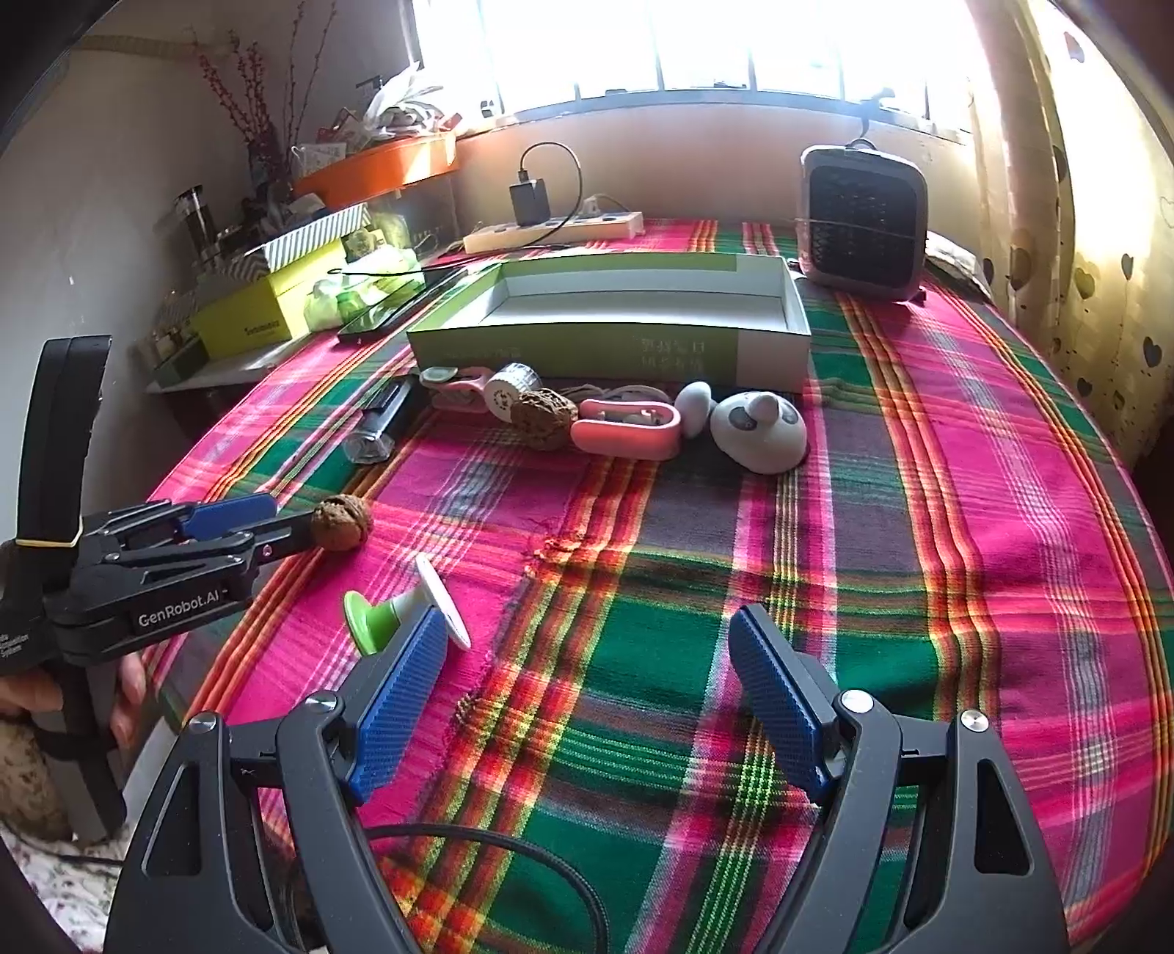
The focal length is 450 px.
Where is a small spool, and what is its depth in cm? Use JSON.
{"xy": [515, 379], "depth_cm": 21.7}
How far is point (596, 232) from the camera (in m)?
0.51
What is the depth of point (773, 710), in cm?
8.1
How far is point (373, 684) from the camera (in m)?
0.08
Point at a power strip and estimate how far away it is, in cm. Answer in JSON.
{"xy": [613, 223], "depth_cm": 49.3}
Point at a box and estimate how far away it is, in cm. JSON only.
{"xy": [580, 296], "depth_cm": 35.1}
